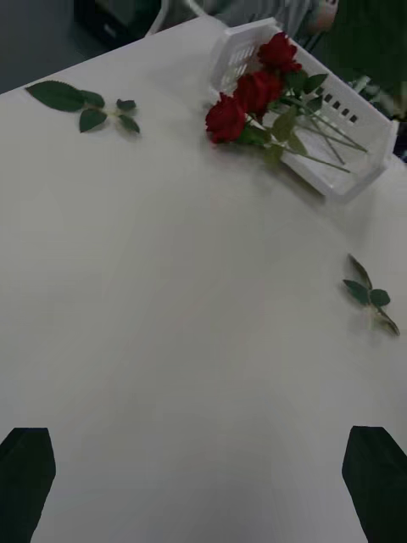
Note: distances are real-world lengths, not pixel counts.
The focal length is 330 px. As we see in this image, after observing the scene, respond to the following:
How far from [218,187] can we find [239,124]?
0.386 ft

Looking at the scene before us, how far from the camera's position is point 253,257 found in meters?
0.48

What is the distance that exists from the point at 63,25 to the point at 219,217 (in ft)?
7.07

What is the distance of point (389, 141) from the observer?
636 millimetres

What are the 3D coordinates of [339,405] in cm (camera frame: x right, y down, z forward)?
(17.1, 16.7, 41.0)

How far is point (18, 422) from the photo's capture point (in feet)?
0.87

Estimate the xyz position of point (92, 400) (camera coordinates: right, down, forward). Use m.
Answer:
(-0.097, 0.115, 0.296)

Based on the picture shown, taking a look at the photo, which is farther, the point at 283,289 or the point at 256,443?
the point at 283,289

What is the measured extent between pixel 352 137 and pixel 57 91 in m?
0.64

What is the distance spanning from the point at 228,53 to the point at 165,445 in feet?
2.09

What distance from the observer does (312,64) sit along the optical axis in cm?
72.4

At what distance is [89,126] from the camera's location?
46.9cm

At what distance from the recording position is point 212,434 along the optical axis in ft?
1.07

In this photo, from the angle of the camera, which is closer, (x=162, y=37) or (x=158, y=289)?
(x=158, y=289)

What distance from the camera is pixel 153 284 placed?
1.262 ft

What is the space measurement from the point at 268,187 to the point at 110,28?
6.249 ft

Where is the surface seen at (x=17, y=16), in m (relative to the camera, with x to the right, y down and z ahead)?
(-1.000, -1.388, 1.788)

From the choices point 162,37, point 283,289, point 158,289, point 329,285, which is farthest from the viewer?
point 162,37

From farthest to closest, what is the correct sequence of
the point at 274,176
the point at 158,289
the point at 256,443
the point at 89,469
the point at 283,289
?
the point at 274,176 → the point at 283,289 → the point at 158,289 → the point at 256,443 → the point at 89,469

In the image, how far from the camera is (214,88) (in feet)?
2.04

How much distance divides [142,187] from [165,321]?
0.20m

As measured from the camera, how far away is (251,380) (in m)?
0.38

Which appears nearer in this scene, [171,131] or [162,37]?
[171,131]
